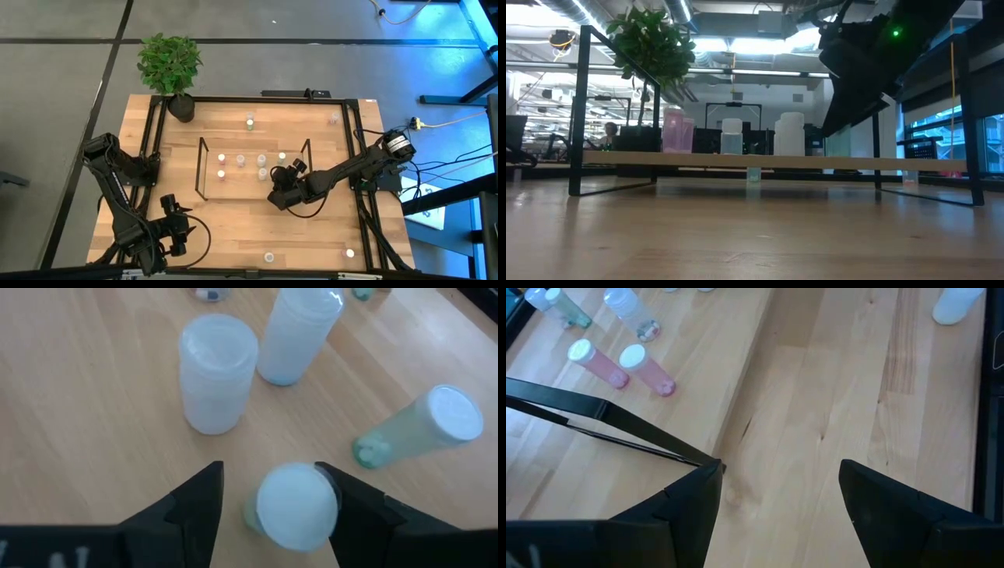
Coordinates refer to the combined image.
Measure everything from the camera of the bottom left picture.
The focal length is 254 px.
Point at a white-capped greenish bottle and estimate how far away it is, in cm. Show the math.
Position in the image: (292, 506)
Endpoints: (263, 480), (333, 529)
Span in the image = √((333 − 263)² + (529 − 480)²) = 85 px
True span ≈ 2.6 cm
Depth = focal length × true span ÷ span in the image = 254 × 2.6 ÷ 85 = 7.8 cm
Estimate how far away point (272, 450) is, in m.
0.152
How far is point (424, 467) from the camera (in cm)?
16.5
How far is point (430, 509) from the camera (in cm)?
15.2
